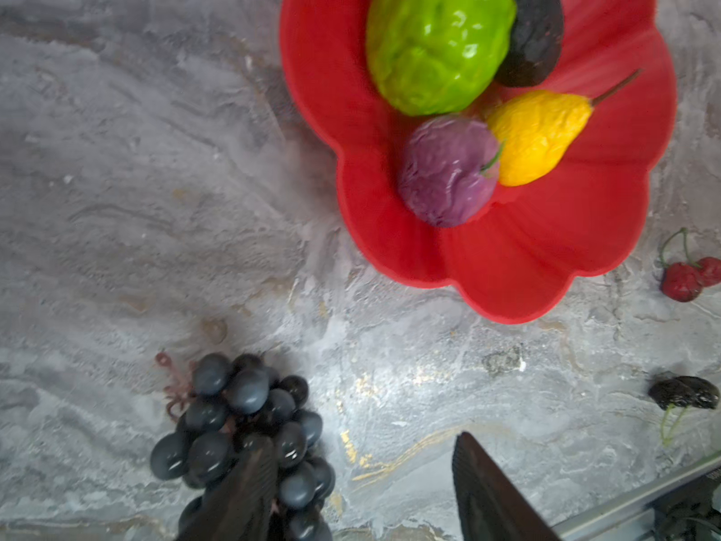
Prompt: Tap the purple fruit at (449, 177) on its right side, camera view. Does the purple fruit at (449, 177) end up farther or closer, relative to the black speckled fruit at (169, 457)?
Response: closer

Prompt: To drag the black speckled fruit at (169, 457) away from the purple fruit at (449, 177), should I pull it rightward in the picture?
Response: no

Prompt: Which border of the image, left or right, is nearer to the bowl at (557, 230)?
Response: right

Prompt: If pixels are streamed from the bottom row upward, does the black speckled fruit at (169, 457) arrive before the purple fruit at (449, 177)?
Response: yes

